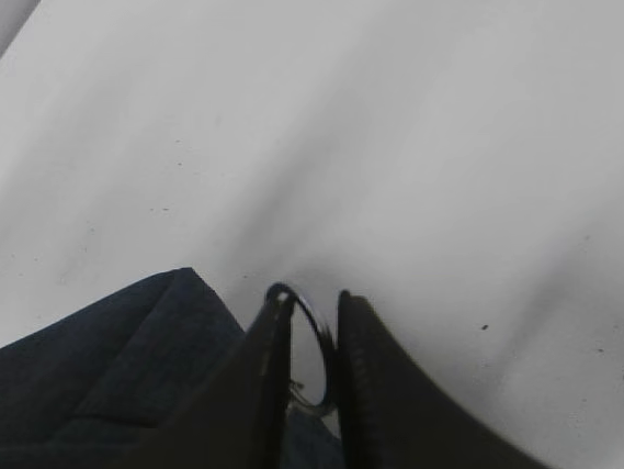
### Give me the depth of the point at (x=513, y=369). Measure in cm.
Depth: 20.4 centimeters.

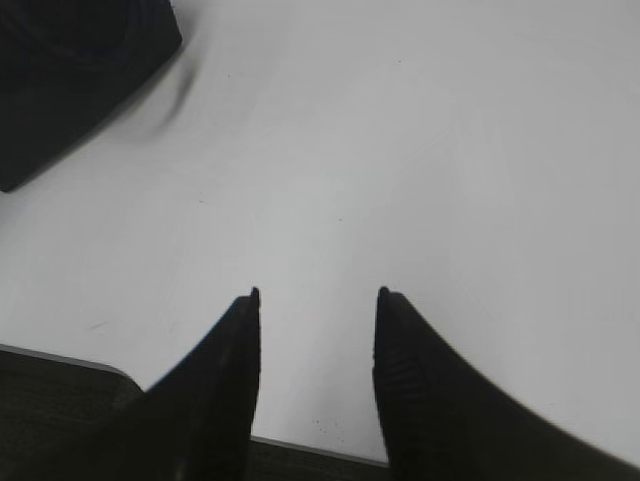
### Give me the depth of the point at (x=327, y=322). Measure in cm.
Depth: 35.5 centimeters.

